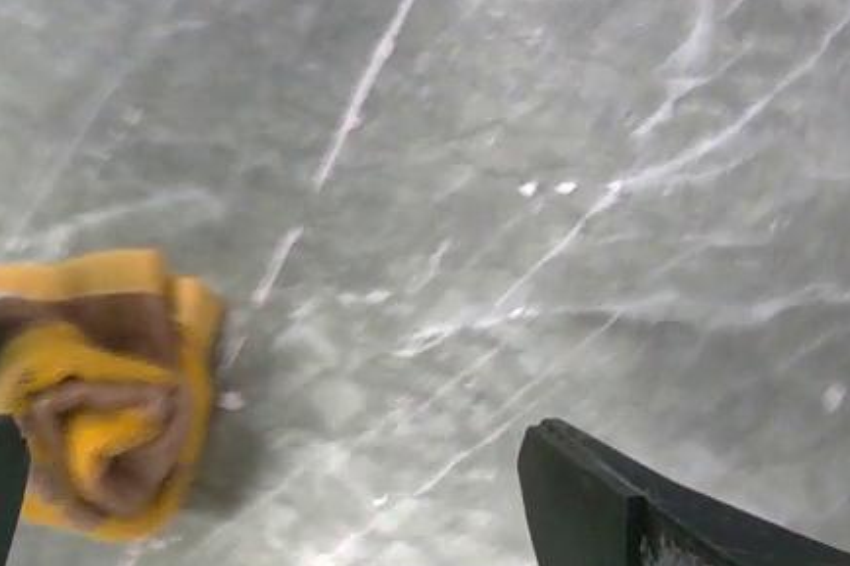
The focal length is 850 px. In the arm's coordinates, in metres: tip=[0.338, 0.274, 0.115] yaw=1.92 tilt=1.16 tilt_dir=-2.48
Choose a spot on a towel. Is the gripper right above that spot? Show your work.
Towel: at (100, 377)
Spot straight below the gripper: (510, 461)
Gap right in the picture ~ -0.101 m
Gap up in the picture ~ 0.025 m
Picture right, in the arm's axes = (cos(yaw), sin(yaw)) = (cos(1.92), sin(1.92)) = (-0.342, 0.940)
Picture up, in the arm's axes = (-sin(yaw), cos(yaw)) = (-0.940, -0.342)
Move = gap right * picture right + gap up * picture up = -0.101 * (-0.342, 0.940) + 0.025 * (-0.940, -0.342) = (0.011, -0.103) m
New position = tip + move = (0.338, 0.274) + (0.011, -0.103) = (0.349, 0.171) m
Distance to move = sqrt(0.011**2 + (-0.103)**2) = 0.104 m
Lined up (within 0.02 m)? 0.104 >= 0.02, so no
